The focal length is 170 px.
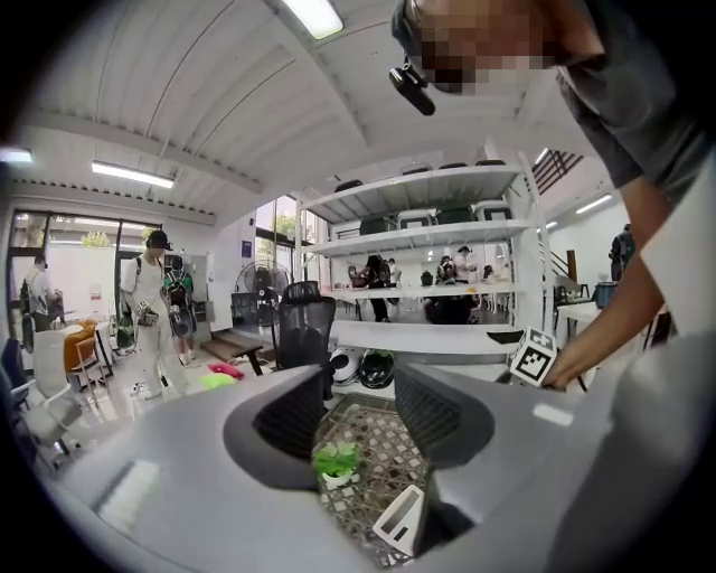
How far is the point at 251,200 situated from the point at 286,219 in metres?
3.442

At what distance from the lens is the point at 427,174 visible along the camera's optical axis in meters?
1.035

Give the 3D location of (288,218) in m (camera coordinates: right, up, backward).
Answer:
(-2.732, 2.503, -5.911)

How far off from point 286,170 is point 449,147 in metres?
2.233

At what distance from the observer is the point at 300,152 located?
1848mm

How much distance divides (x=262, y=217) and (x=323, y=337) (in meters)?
5.265

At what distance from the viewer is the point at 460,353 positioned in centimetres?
98.2

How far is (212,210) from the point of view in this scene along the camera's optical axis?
9.382 feet

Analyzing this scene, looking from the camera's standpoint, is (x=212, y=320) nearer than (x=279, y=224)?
Yes

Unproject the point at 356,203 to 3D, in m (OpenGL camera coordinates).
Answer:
(-0.031, 0.759, -1.483)

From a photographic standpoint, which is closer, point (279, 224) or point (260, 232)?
point (260, 232)

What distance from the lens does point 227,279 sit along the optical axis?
3.463 m

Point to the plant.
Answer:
(336,460)

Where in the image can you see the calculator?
(402, 520)

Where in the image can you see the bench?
[386, 454]

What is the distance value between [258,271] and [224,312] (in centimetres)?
162.0

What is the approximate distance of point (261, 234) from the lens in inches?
185.61

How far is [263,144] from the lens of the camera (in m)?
1.577

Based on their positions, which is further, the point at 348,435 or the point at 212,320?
the point at 212,320

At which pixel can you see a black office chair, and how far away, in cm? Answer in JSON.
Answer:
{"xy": [303, 323], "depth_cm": 122.1}

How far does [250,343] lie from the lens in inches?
99.23
